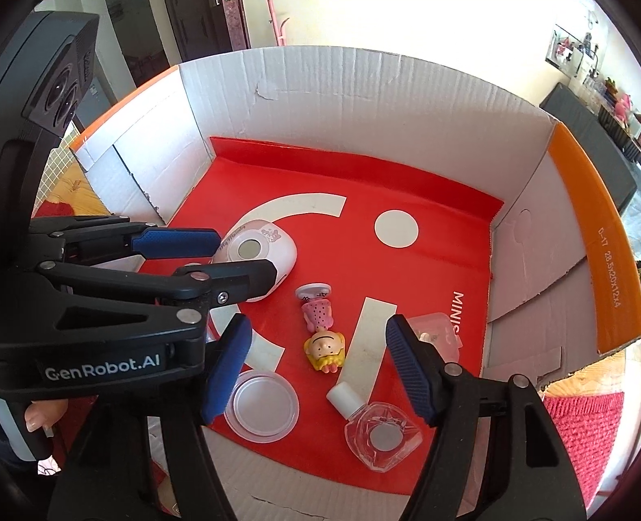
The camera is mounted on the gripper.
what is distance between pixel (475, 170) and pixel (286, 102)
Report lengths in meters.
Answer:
0.127 m.
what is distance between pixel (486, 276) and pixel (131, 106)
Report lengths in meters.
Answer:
0.256 m.
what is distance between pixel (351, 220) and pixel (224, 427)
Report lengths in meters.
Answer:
0.149 m.
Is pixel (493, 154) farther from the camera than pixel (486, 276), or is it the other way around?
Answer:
Pixel (486, 276).
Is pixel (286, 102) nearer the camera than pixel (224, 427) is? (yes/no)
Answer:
No.
